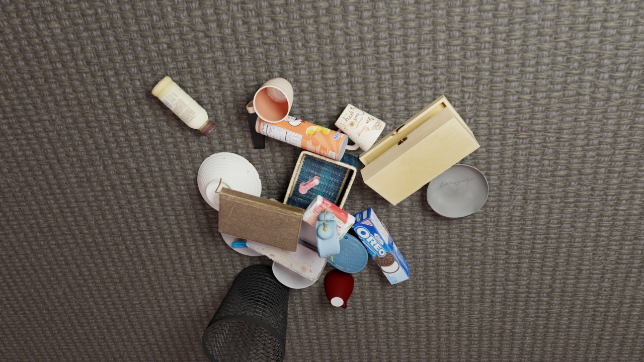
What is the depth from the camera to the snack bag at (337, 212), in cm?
114.6
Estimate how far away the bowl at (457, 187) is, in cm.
113.8
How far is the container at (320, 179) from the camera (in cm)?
116.4
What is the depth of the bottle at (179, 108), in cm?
110.9
